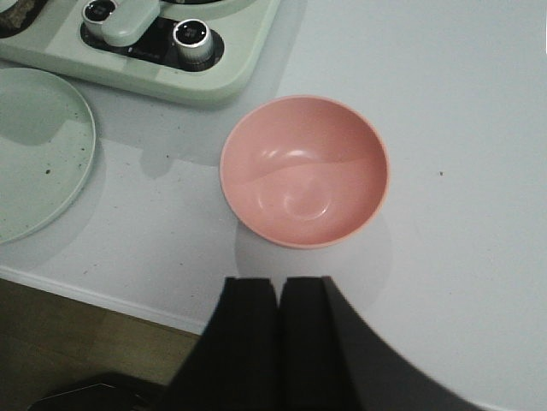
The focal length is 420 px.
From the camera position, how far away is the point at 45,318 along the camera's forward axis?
1128mm

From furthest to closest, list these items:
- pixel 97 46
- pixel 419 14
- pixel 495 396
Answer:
pixel 419 14
pixel 97 46
pixel 495 396

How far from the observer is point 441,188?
389 mm

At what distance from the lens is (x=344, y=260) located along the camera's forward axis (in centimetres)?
36.8

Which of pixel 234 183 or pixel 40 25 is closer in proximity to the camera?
pixel 234 183

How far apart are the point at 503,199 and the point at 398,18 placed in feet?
0.745

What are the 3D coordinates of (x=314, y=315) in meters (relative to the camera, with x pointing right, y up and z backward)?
(0.010, -0.027, -0.095)

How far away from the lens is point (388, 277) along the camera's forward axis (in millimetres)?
360

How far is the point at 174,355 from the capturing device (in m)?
1.079

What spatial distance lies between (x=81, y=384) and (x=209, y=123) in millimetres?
937

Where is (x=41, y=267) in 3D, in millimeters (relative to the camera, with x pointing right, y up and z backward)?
(-196, -61, -363)

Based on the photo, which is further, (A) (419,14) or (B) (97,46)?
(A) (419,14)

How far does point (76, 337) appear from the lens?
1.105m

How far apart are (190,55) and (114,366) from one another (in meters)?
0.960

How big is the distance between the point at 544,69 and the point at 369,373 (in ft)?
1.584

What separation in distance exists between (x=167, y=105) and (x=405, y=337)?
1.008ft

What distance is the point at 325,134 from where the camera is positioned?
0.390 m

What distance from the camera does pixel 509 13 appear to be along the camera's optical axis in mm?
471

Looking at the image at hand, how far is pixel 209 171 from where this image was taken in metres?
0.400

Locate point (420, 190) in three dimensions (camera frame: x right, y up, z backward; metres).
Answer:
(0.138, 0.005, -0.389)

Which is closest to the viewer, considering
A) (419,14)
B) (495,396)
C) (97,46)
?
(495,396)

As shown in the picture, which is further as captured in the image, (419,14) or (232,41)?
(419,14)

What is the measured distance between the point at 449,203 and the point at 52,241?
355 mm
